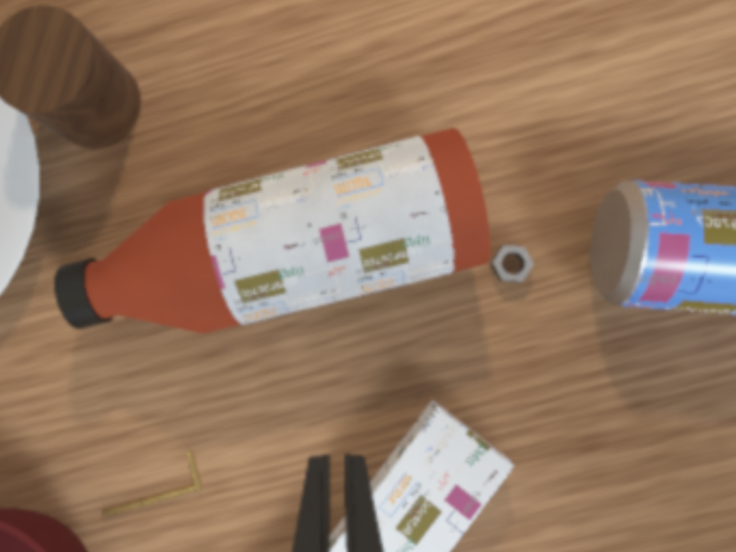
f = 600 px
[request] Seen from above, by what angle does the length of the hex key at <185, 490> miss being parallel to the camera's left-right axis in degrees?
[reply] 17°
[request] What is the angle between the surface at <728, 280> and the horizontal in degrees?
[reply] 35°
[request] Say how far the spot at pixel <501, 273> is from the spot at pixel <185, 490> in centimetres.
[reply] 18.0 cm
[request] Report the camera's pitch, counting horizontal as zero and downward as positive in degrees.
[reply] 86°
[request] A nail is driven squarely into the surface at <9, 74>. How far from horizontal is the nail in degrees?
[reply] 90°
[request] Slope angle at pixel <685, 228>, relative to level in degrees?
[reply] 7°
